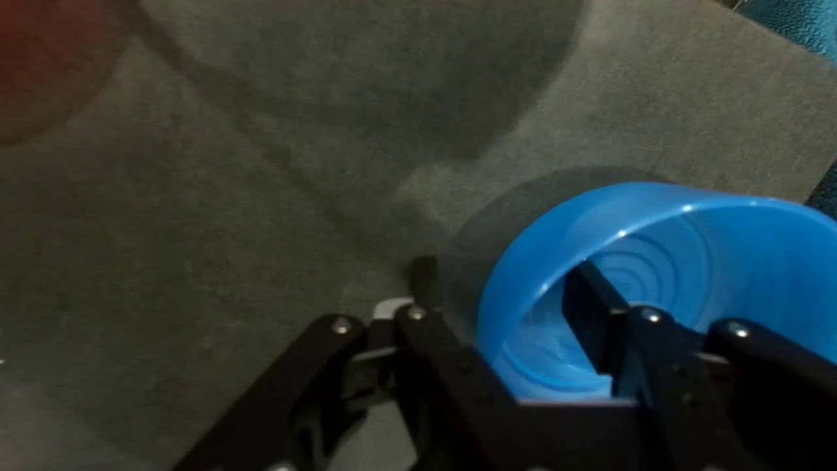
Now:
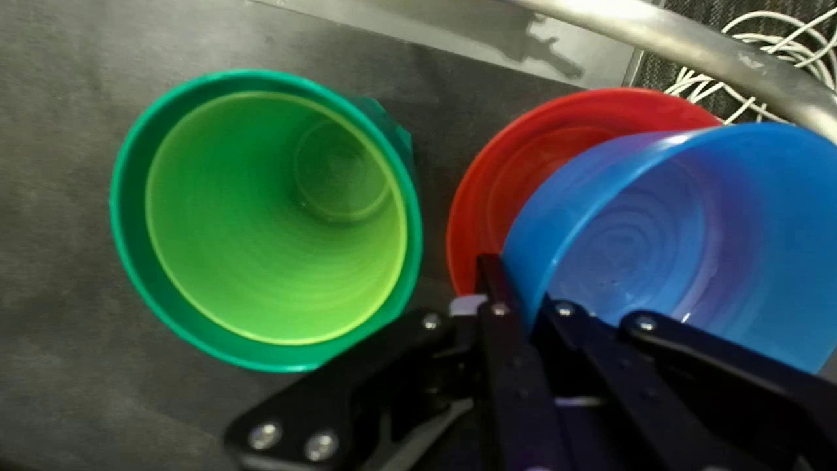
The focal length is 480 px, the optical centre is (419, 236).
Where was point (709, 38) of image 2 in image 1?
out of view
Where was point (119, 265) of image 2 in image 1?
out of view
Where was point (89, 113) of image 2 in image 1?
out of view
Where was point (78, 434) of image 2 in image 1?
out of view
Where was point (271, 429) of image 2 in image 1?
on the gripper
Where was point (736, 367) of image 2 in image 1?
on the gripper
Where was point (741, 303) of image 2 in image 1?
out of view
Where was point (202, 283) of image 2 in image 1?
out of view
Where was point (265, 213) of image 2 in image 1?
out of view
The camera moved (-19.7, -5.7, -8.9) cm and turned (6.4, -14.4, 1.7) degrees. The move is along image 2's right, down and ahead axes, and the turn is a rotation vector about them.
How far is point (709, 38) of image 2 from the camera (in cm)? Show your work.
Match in image 1: out of view, so can't triangulate
Estimated depth ≈ 27.9 cm
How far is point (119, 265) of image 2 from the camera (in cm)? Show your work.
Match in image 1: out of view, so can't triangulate
Estimated depth ≈ 26.7 cm
